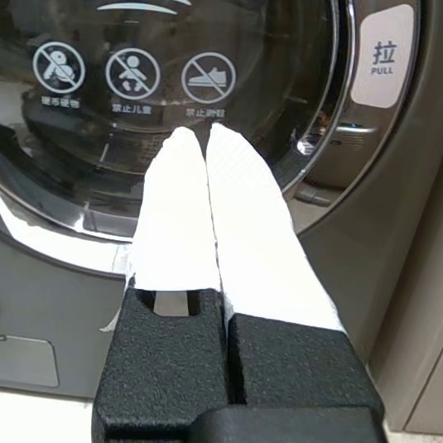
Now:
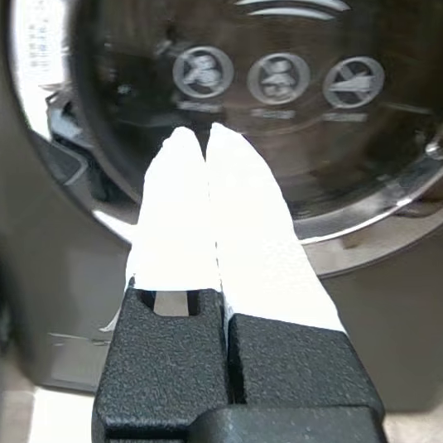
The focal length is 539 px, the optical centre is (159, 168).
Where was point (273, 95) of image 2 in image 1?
[130, 90]
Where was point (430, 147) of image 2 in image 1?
[300, 144]
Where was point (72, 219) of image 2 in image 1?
out of view
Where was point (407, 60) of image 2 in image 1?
[262, 55]
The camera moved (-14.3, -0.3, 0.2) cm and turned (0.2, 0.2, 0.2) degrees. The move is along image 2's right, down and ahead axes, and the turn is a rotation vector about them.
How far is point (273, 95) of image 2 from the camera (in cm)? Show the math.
Match in image 1: (130, 90)
Lens distortion: small
Corrected for the turn = (130, 90) rotated by (-0.2, -0.2, -0.2) degrees = (128, 92)
Parallax in x = 128 - 273 = -145 px
Pixels from centre = 128 - 159 = -31 px
Depth = (focal length * move right - pixels from centre * move ahead) / parallax = (539 * (-14.3) - (-31) * 0.2) / (-145) = (-7707.7 - (-6.2)) / (-145) = -7701.5 / (-145) = 53.1 cm
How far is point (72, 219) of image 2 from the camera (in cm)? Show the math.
Match in image 1: out of view, so can't triangulate
Depth: about 64.0 cm
